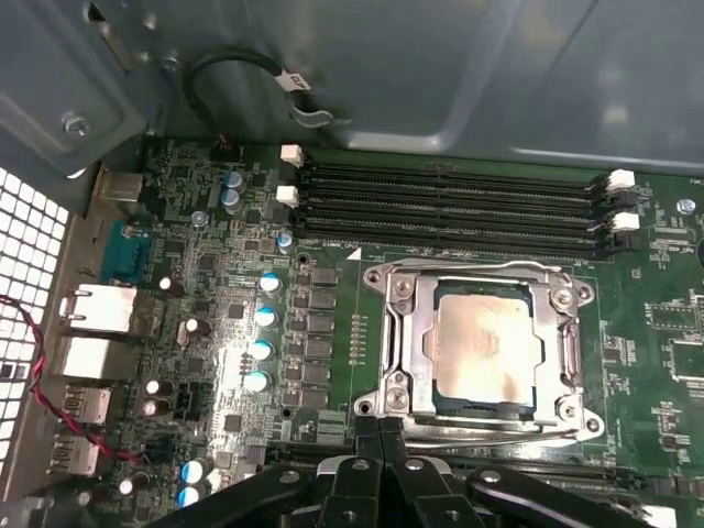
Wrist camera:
Point to the motherboard, then give the depth in centimetres.
(219, 275), 19 cm

